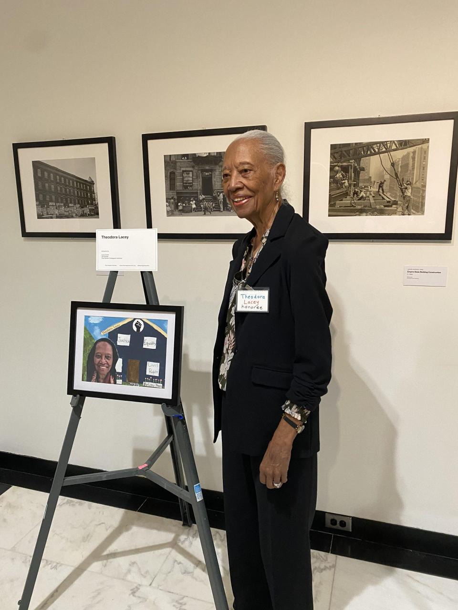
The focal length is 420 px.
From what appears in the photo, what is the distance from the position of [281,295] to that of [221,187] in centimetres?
85

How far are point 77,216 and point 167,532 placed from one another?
1.62 metres

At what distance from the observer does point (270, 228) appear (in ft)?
4.10

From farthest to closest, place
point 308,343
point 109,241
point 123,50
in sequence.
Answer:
1. point 123,50
2. point 109,241
3. point 308,343

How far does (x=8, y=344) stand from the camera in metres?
2.41

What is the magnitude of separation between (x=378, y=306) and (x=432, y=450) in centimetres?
67

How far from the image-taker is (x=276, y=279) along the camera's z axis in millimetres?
1167

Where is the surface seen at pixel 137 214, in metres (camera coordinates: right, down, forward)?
(-0.44, -0.43, 2.02)

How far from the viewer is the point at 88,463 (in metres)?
2.40

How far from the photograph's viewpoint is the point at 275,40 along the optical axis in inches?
66.0

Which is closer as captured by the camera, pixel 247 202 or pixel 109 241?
pixel 247 202

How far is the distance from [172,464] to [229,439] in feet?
3.55

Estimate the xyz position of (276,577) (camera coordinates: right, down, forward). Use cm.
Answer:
(15, 83, 129)

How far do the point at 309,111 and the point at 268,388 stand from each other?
1.15 metres

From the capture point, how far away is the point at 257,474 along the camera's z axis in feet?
4.23

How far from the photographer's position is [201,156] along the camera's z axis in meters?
1.84

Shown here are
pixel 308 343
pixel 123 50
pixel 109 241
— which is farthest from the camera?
pixel 123 50

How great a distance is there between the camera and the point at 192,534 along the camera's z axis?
2035mm

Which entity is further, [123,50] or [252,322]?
[123,50]

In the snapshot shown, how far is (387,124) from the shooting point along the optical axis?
1.60 m

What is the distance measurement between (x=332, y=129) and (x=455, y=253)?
681 mm

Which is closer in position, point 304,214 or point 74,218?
point 304,214

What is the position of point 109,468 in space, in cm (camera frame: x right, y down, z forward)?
(-67, 92, 235)
